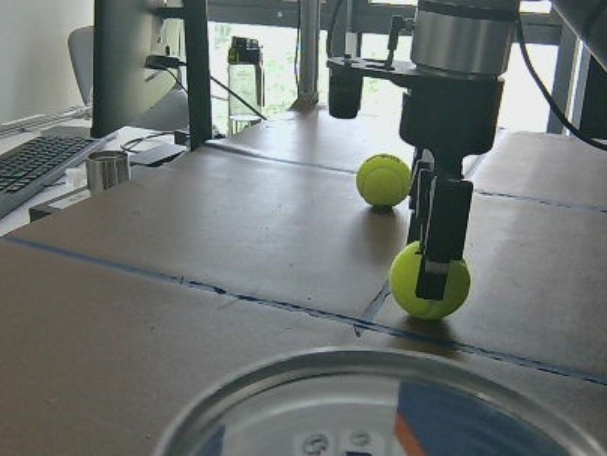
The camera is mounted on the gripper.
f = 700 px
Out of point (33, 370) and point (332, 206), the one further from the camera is point (332, 206).
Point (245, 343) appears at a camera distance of 551mm.
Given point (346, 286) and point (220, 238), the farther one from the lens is point (220, 238).
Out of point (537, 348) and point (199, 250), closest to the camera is point (537, 348).
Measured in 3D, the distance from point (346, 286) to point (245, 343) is 134mm.
